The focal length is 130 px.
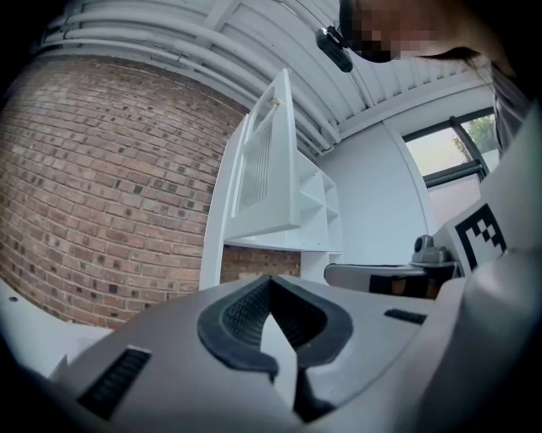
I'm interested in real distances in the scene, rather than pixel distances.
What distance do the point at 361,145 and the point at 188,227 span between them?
1964 mm

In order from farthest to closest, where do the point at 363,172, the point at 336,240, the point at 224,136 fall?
1. the point at 363,172
2. the point at 336,240
3. the point at 224,136

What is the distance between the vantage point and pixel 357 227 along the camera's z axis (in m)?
1.192

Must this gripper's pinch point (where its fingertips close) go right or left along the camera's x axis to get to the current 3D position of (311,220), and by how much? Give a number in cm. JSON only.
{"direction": "right", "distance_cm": 29.7}

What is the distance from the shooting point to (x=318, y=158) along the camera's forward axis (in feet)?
5.878

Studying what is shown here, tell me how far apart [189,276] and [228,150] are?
0.678 meters

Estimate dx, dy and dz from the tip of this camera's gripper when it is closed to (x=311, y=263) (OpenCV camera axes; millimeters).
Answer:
(285, 293, 764)

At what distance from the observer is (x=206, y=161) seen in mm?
694

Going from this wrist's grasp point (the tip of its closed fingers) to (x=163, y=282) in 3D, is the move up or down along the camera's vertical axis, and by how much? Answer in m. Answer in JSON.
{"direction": "down", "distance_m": 0.253}

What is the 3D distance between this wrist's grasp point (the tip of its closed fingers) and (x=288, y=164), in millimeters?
146

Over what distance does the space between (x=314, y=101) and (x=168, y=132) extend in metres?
1.595

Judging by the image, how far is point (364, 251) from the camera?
1082mm

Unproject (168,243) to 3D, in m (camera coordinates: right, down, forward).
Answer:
(-0.476, 0.128, 0.498)

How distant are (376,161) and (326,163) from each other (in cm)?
68.0

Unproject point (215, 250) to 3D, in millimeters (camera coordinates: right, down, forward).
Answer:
(-176, 111, 381)

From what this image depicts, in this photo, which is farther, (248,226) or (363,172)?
(363,172)

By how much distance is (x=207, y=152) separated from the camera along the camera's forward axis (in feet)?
2.311

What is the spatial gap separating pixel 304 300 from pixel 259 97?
145.7cm

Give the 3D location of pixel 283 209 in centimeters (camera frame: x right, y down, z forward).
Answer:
(1.6, -0.9, 16.7)

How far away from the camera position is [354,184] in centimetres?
131.1

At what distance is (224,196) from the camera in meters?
0.436

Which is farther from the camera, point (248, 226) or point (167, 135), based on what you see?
point (167, 135)

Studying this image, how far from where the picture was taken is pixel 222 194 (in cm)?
46.8

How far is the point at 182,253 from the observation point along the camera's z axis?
530 mm

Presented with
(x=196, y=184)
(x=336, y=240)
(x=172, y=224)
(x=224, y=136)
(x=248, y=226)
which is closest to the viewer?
(x=248, y=226)

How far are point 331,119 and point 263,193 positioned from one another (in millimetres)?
1942

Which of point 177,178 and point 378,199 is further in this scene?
point 378,199
